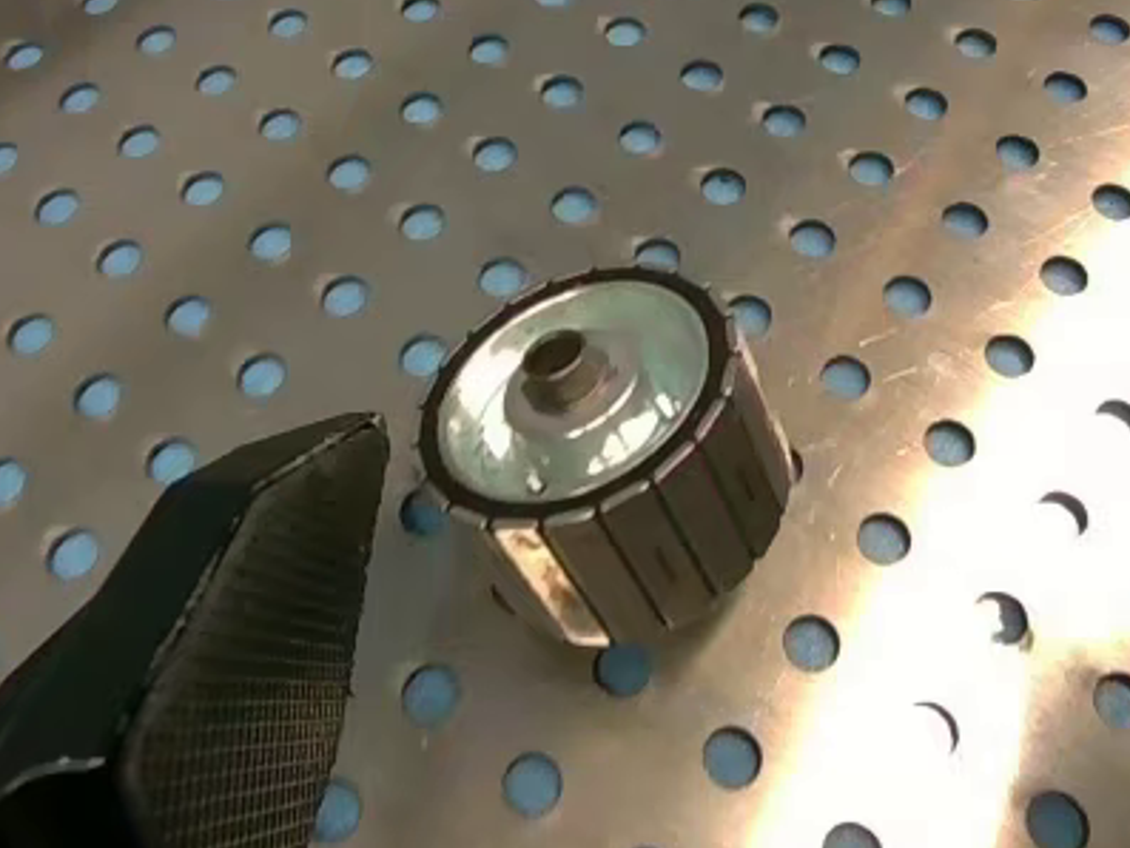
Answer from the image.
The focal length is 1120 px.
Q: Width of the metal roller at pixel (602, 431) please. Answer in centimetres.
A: 3.2 centimetres
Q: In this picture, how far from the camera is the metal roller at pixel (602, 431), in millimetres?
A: 115 millimetres
